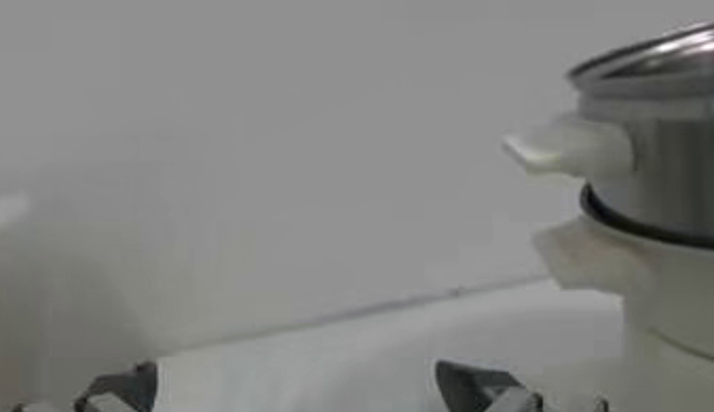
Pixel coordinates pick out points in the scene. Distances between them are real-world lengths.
The Euclidean distance from the spot at (x=161, y=58) to the spot at (x=440, y=322) measures 37.4 centimetres.
The spot at (x=309, y=336) is at a depth of 69.6 centimetres.
From the spot at (x=372, y=24) to the spot at (x=309, y=336) it is 31.1 centimetres.
The vector from the spot at (x=410, y=330) to the spot at (x=495, y=75) has a length of 25.3 centimetres.
Judging by eye, the spot at (x=161, y=58) is 67.7 centimetres from the camera.
The camera is separated from the spot at (x=495, y=75) by 67.9 centimetres.
From the viewpoint of this photo, the spot at (x=440, y=322) is 66.7 centimetres away.
